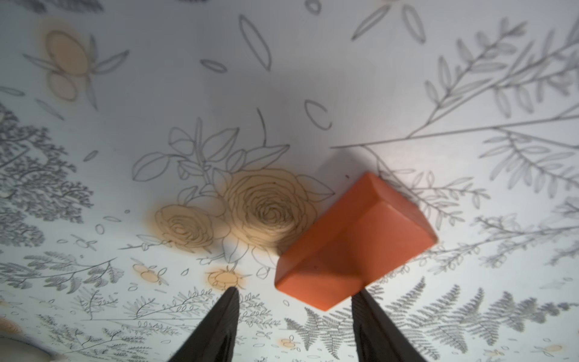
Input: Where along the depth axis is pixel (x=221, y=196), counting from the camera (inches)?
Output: Estimated at 3 in.
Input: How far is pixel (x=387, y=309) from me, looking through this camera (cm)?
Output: Estimated at 12 cm.
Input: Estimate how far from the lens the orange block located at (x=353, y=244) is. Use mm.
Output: It's about 69 mm away.
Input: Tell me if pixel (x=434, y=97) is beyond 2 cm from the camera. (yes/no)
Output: Yes
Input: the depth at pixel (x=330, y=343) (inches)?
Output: It's roughly 6 in from the lens.
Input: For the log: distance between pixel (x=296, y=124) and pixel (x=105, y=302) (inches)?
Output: Roughly 7 in.
